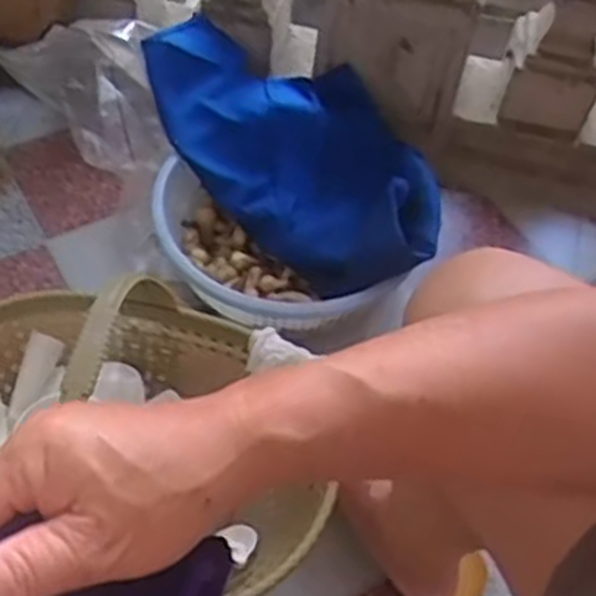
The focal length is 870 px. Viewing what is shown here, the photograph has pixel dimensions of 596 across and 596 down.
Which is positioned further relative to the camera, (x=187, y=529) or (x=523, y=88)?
(x=523, y=88)

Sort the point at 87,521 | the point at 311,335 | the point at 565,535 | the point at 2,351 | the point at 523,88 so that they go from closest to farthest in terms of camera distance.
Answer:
the point at 87,521 → the point at 565,535 → the point at 2,351 → the point at 311,335 → the point at 523,88

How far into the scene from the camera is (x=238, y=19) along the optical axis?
1142 mm

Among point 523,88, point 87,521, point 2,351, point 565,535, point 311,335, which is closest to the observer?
point 87,521

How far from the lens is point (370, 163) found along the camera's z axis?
40.27 inches

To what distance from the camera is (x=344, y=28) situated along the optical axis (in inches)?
42.03

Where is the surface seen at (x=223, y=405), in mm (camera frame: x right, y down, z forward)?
(-31, 44, 359)

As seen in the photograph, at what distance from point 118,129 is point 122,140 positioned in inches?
0.58

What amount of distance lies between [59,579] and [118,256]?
0.787 meters

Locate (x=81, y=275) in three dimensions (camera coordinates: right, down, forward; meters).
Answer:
(-0.273, -0.029, 1.083)

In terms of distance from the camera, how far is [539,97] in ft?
3.638

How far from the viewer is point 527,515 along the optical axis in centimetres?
45.0

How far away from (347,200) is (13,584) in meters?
0.741

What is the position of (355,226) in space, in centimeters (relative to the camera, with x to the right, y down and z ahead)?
(6.5, -8.1, 99.1)

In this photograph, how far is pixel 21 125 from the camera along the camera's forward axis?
1.272 metres

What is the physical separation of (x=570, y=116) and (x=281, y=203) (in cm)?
38.4

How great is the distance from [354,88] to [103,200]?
361mm

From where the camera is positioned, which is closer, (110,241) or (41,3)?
(110,241)

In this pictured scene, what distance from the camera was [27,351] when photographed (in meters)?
0.904

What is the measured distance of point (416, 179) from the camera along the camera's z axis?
1.045 m

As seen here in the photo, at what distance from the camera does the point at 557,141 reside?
1.133m

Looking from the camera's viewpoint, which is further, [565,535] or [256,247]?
[256,247]

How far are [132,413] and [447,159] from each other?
90.3 cm
